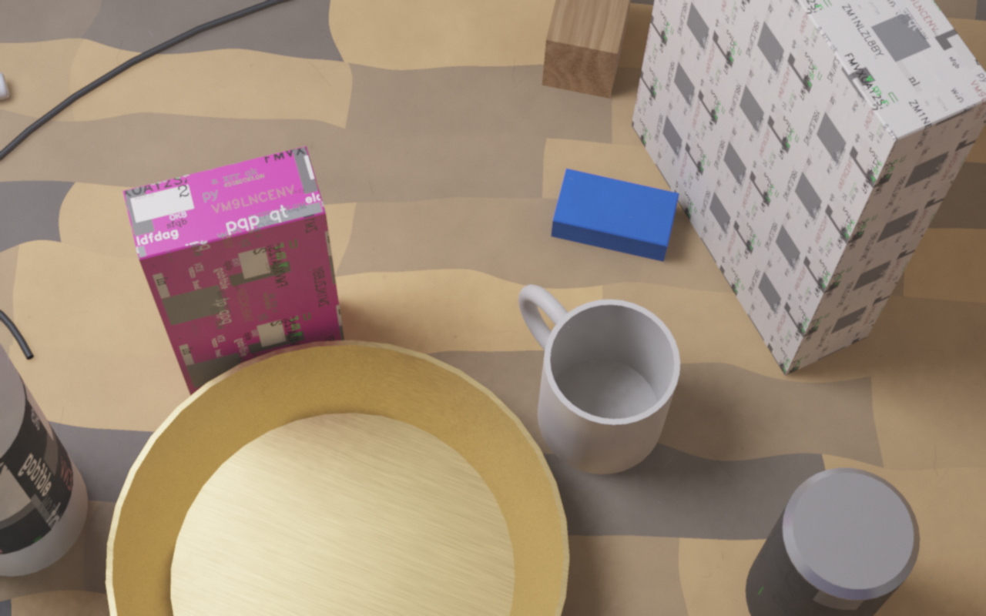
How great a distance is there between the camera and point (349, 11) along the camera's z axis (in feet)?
3.500

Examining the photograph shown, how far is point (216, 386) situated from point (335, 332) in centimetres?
7.2

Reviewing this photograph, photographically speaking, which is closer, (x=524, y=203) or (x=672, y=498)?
(x=672, y=498)

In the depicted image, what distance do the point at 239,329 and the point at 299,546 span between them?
4.86 inches

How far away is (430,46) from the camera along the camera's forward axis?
1057 mm

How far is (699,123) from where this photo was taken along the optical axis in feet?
3.048

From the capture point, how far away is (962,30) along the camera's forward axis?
1071 millimetres

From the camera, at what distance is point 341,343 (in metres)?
0.920

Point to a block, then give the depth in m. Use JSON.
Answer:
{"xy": [615, 215], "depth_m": 0.984}

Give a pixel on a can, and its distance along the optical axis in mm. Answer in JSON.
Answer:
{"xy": [835, 548], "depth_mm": 797}

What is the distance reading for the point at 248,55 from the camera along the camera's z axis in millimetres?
1051

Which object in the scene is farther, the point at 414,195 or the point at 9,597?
the point at 414,195

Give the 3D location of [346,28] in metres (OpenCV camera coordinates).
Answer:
(-0.093, -0.177, 1.061)

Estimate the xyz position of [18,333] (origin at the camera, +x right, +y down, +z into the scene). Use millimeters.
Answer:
(-272, 15, 963)

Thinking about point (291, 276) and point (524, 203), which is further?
point (524, 203)

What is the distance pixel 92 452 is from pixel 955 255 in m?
0.517

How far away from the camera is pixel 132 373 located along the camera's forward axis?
95.9 centimetres

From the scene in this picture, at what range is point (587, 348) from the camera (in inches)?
37.33

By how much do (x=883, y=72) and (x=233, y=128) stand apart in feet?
1.442
